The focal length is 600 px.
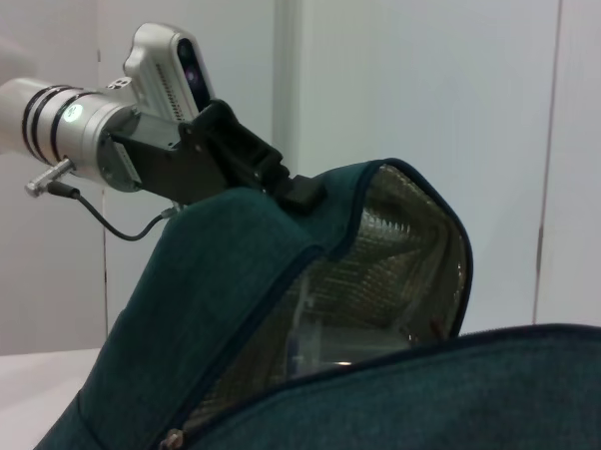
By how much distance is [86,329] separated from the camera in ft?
4.74

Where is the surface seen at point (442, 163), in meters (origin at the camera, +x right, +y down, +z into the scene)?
(0.161, -0.070, 0.686)

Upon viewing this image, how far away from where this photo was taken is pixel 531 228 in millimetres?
570

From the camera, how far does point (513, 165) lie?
58.5 centimetres

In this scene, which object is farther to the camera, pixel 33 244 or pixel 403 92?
pixel 33 244

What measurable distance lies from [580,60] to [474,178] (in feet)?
0.55

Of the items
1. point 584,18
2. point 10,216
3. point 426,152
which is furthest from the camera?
point 10,216

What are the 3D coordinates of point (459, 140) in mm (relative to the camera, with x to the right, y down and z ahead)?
(173, -92, 656)

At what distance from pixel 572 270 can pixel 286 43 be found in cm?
73.4

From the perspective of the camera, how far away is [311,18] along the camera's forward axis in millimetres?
999

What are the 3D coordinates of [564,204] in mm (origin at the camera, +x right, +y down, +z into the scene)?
(231, -18, 532)

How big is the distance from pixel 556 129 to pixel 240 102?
2.667ft

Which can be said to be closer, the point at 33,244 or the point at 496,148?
the point at 496,148

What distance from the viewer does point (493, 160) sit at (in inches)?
24.01

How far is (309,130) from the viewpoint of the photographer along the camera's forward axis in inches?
40.63

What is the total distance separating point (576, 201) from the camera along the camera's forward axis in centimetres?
52.0

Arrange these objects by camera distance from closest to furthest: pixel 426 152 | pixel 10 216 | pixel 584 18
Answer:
1. pixel 584 18
2. pixel 426 152
3. pixel 10 216

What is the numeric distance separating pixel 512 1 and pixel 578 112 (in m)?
0.13

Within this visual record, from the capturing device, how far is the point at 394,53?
76.5 centimetres

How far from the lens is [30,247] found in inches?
55.25

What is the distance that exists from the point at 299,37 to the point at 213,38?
25.6 centimetres

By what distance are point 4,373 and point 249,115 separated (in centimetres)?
76.0
